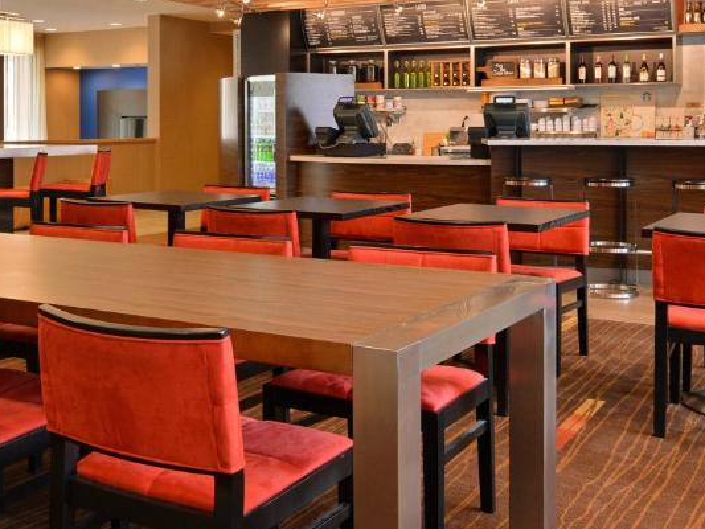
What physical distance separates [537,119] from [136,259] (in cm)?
795

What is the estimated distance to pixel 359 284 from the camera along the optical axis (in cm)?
262

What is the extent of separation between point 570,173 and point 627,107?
9.61 feet

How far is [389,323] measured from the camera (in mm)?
2091

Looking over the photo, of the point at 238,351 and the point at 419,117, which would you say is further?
the point at 419,117

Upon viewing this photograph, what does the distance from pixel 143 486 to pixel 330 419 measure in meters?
2.02

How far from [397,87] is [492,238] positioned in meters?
7.63

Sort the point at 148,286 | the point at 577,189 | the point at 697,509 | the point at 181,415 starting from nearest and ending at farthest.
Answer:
the point at 181,415 < the point at 148,286 < the point at 697,509 < the point at 577,189

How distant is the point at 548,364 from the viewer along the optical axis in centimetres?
257

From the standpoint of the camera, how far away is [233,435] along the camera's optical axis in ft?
6.00

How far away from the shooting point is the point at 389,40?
1116 cm

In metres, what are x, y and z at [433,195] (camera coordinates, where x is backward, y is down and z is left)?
(-8.24, -0.60, -0.69)

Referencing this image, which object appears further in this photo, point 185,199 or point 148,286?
point 185,199

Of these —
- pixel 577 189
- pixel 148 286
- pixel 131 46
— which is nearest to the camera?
pixel 148 286

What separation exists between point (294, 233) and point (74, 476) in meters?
2.87

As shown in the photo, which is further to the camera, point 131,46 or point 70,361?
point 131,46

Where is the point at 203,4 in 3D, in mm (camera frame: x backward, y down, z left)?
(-11154, -3087, 1776)

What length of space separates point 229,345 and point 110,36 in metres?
14.2

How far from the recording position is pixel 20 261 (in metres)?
3.05

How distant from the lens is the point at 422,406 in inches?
98.7

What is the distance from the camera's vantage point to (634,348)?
5.31 meters

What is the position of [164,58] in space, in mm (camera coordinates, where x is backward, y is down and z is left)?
(-12618, -2759, 2521)

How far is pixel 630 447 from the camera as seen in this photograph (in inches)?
146
